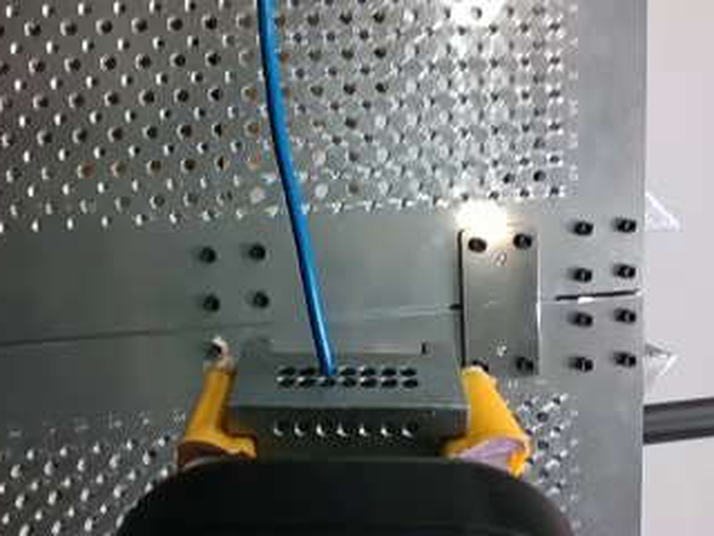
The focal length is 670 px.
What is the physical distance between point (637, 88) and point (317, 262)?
9.10 inches

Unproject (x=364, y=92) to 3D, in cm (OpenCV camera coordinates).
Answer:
(0.5, -10.7, 41.4)

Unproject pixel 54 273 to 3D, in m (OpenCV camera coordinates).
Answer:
(-0.182, 0.003, 0.402)

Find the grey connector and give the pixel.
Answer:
(344, 396)

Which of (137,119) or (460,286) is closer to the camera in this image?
(137,119)

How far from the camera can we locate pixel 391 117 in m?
0.417

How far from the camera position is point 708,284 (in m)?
0.481

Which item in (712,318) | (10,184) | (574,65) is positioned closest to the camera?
(10,184)

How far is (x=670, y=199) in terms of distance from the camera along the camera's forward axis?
0.464 meters

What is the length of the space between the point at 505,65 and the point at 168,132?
0.690 ft

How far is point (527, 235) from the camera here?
1.409 ft

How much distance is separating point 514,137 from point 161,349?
10.17 inches

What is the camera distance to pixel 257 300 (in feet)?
1.375

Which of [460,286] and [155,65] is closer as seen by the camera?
[155,65]

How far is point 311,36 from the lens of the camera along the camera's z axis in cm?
40.6

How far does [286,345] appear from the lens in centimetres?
42.6

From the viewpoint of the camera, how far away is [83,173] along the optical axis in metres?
0.398

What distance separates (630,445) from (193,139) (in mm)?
354
